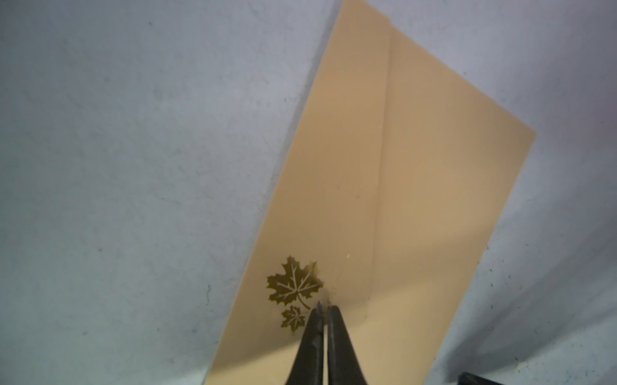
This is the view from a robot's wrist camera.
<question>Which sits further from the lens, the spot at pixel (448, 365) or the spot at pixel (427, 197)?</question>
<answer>The spot at pixel (448, 365), by depth.</answer>
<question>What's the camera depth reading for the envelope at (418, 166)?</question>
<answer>The depth is 92 mm.</answer>
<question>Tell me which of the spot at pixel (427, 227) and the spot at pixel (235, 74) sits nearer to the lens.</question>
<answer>It's the spot at pixel (235, 74).</answer>
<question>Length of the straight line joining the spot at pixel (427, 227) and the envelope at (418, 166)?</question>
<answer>That's roughly 27 mm.</answer>
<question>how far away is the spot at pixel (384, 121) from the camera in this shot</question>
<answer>Roughly 85 mm.</answer>
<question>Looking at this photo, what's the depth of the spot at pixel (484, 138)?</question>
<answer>Around 97 mm.</answer>
